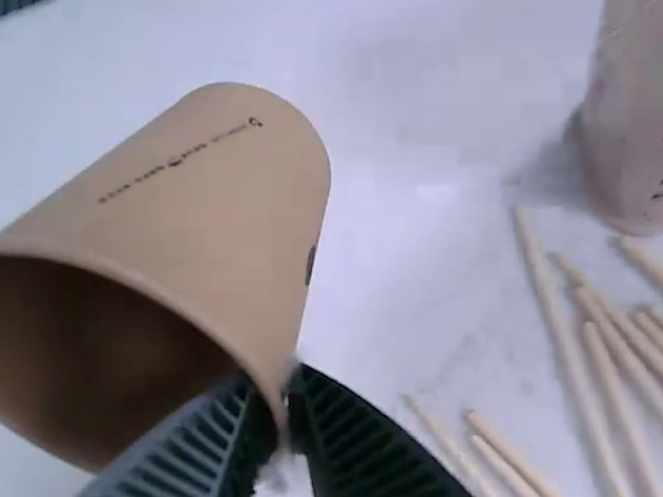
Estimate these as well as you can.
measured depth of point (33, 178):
317mm
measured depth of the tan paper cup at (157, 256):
104mm
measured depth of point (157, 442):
98mm
